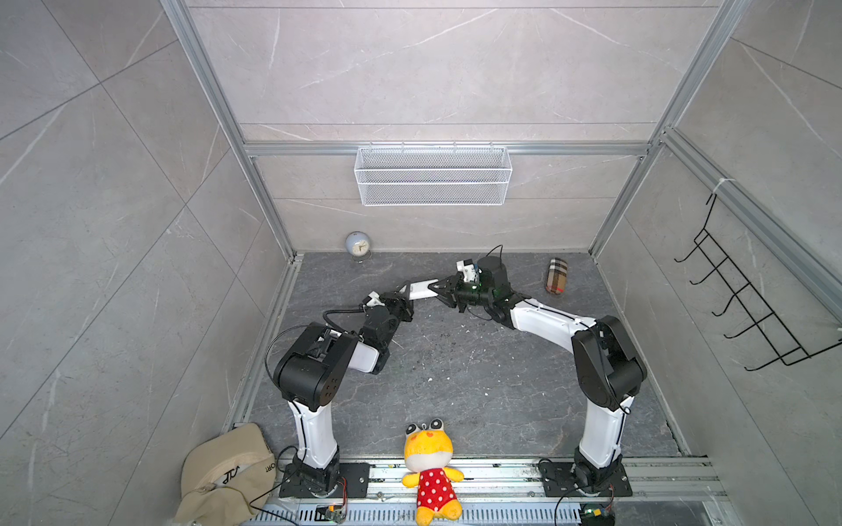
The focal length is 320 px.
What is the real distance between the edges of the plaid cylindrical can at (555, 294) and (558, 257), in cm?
15.4
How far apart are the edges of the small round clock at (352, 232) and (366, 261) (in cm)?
11.8
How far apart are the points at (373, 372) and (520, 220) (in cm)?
75.4
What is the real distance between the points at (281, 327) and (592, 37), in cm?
92.5
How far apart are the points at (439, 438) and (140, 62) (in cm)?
99.4
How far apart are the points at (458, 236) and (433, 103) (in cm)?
48.0
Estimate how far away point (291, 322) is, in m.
0.54
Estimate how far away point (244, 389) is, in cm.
94.5
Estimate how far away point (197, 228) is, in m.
0.77
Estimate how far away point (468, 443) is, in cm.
80.7
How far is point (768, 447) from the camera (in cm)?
64.6
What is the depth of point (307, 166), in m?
0.99
